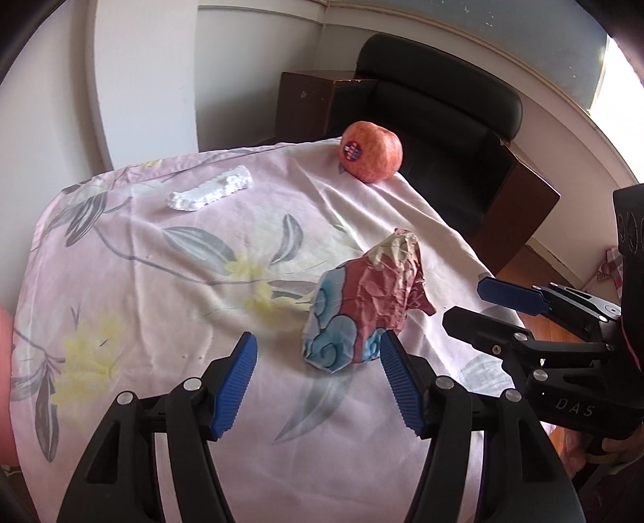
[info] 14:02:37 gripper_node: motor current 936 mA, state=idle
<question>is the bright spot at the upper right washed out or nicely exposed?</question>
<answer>washed out</answer>
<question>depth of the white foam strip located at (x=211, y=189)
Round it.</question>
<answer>Approximately 23 centimeters.</answer>
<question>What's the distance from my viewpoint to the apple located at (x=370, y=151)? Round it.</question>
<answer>Close to 26 centimeters.</answer>
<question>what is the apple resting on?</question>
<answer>the floral cloth</answer>
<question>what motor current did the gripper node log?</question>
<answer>936 mA</answer>
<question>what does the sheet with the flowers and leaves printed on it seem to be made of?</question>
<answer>it looks like a soft, thin fabric.</answer>
